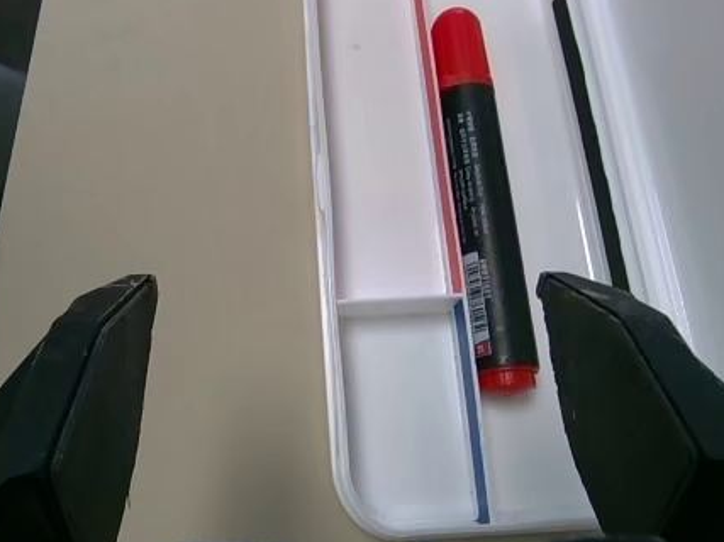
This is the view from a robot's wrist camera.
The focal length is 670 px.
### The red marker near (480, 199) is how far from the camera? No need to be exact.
196 mm

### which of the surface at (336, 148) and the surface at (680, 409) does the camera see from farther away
the surface at (336, 148)

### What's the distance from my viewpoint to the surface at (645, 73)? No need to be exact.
202 mm

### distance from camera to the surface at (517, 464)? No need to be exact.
182 mm

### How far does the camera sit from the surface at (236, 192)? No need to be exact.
209 mm

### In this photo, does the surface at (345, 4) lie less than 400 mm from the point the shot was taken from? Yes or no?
yes

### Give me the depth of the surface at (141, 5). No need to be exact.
229 mm

